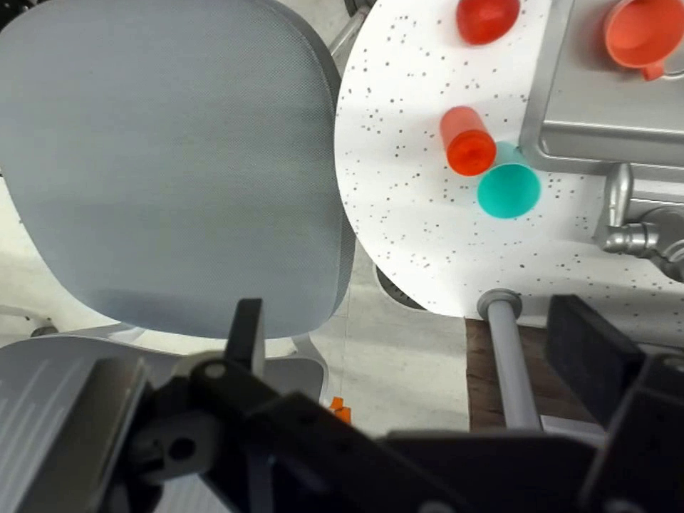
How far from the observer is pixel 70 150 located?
0.65 m

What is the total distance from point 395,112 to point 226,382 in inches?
15.68

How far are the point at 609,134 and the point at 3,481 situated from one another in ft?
2.50

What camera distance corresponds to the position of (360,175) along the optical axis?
504mm

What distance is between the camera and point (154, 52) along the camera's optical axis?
1.887 feet

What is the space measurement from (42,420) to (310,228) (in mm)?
429

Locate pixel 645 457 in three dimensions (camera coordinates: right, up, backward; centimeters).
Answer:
(4.7, -3.2, -8.4)

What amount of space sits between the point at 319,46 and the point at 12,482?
613 mm

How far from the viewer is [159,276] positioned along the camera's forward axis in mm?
729

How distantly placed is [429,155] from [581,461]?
411mm

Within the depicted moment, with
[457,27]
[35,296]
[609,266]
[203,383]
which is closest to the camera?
[203,383]

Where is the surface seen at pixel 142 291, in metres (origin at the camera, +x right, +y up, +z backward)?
(-0.289, -0.050, -0.747)

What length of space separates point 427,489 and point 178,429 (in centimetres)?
6.0

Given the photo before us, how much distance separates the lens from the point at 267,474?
95 millimetres

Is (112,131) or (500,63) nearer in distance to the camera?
(500,63)

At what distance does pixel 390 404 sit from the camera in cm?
141.4

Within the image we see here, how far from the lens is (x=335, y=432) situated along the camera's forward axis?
0.09m

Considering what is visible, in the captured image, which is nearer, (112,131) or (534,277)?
(534,277)

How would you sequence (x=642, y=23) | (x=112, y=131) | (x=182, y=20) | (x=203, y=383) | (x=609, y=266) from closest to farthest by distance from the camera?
(x=203, y=383) → (x=642, y=23) → (x=609, y=266) → (x=182, y=20) → (x=112, y=131)

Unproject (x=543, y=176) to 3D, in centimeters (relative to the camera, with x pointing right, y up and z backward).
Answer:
(17.8, 7.1, -47.3)

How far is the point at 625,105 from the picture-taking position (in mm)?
493

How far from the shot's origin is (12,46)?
60.1cm
